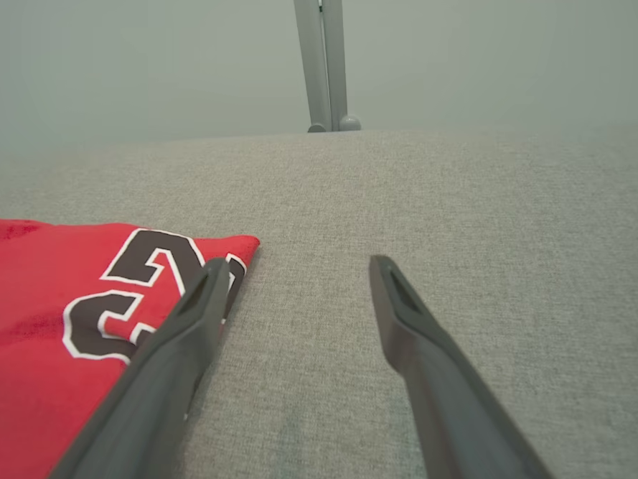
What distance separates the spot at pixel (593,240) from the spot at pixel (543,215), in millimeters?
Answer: About 30 mm.
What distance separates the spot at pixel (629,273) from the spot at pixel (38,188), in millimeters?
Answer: About 487 mm.
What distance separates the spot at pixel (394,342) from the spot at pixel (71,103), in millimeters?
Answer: About 900 mm.
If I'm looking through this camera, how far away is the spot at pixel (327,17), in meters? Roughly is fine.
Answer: Around 0.55 m.
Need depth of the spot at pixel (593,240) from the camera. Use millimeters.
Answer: 218 mm, roughly.
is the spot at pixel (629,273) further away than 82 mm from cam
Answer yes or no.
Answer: Yes.
